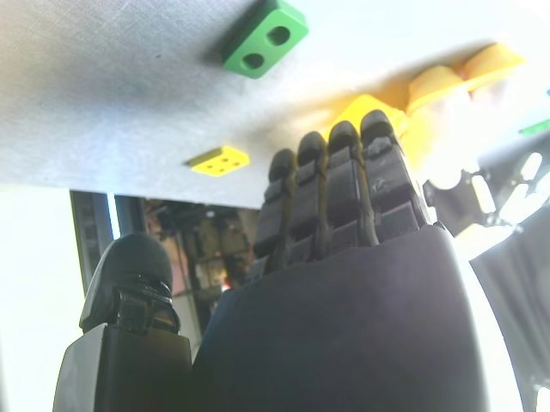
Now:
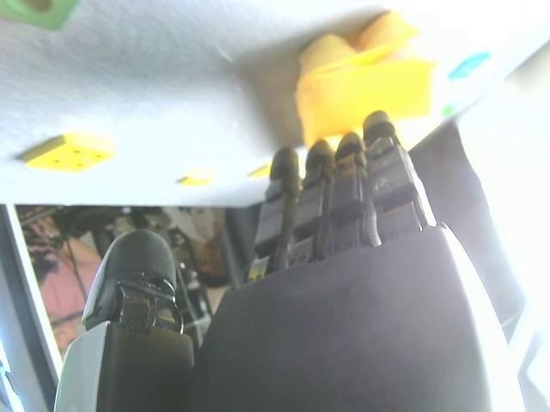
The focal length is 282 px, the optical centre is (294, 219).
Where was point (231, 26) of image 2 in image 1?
[363, 65]
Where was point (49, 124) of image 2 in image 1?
[217, 139]
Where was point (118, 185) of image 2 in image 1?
[236, 188]
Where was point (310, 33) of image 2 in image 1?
[422, 64]
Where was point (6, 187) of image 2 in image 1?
[168, 185]
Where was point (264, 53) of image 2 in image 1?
[380, 82]
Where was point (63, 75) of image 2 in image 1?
[241, 105]
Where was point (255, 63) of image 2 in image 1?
[371, 91]
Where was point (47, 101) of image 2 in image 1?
[223, 124]
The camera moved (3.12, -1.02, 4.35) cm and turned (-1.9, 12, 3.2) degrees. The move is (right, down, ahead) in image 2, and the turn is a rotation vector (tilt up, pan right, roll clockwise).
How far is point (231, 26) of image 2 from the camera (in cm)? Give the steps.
In image 1: (363, 65)
Lens distortion: small
Without the rotation = (363, 65) rotated by (1.9, -12, -3.2) degrees = (295, 55)
Parallax in x = 295 - 231 = 64 px
Pixels from centre = 295 - 294 = 1 px
Depth = (focal length * move right - pixels from centre * move ahead) / parallax = (282 * 3.12 - 1 * 4.35) / 64 = (879.84 - 4.35) / 64 = 875.49 / 64 = 13.7 cm
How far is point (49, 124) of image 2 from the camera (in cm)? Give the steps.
In image 1: (217, 139)
Lens distortion: small
Without the rotation = (217, 139) rotated by (1.9, -12, -3.2) degrees = (142, 128)
Parallax in x = 142 - 49 = 93 px
Pixels from centre = 142 - 294 = -152 px
Depth = (focal length * move right - pixels from centre * move ahead) / parallax = (282 * 3.12 - (-152) * 4.35) / 93 = (879.84 - (-661.2)) / 93 = 1541.04 / 93 = 16.6 cm
